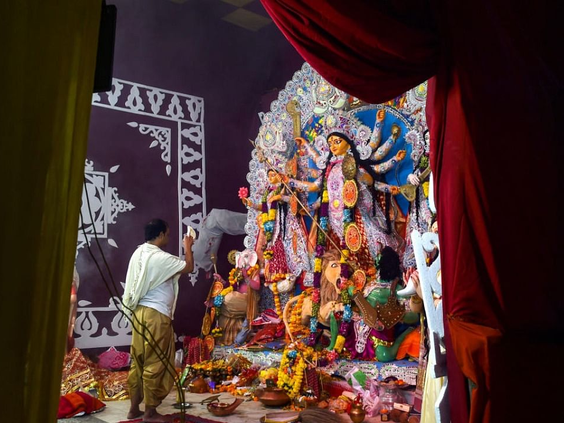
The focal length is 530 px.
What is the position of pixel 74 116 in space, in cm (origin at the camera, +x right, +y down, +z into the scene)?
(-62, -28, 156)

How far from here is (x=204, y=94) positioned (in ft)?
26.9

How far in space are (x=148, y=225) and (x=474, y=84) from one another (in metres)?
3.38

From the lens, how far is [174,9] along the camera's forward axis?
26.4 feet

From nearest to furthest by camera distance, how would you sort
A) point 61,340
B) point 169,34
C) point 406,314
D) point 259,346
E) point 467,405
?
point 61,340
point 467,405
point 406,314
point 259,346
point 169,34

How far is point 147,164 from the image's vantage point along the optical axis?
755cm

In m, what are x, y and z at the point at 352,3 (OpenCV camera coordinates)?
(0.32, -0.96, 2.44)

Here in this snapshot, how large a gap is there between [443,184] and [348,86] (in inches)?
27.5

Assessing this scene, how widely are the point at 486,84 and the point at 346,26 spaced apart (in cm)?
75

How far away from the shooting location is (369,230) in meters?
6.01

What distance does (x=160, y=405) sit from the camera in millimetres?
5378

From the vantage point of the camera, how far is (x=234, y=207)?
826 cm

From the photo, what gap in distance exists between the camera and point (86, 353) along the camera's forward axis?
6.74 m

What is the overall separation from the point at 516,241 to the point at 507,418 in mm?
795

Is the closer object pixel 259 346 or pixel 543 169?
pixel 543 169

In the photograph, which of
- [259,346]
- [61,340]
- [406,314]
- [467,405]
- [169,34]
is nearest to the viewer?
[61,340]

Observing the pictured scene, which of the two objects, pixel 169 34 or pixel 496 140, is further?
pixel 169 34

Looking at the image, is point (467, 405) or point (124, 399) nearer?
point (467, 405)

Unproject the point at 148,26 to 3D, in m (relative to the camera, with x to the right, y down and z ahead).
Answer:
(-1.95, -2.72, 7.75)

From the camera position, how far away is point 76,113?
1572mm

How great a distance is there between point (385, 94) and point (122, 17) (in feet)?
19.3

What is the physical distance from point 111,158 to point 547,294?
6.02 m

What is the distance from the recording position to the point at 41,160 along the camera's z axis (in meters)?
1.44
